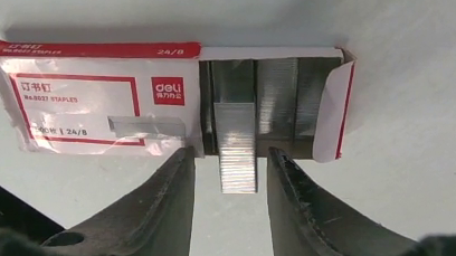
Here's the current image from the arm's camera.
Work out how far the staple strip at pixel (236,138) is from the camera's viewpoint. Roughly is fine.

151 millimetres

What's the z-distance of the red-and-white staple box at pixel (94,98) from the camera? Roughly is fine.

145 millimetres

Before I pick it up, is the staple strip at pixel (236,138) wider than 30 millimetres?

No

